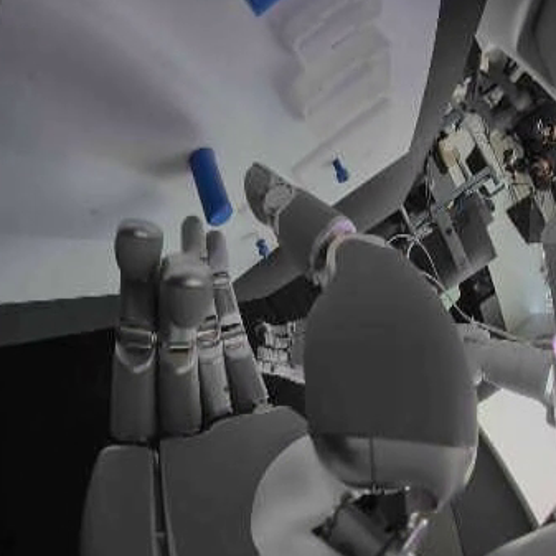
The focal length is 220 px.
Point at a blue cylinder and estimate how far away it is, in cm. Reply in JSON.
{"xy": [216, 207], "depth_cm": 12.3}
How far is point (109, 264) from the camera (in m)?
0.18
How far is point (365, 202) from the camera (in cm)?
41.7
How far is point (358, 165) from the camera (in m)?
0.26
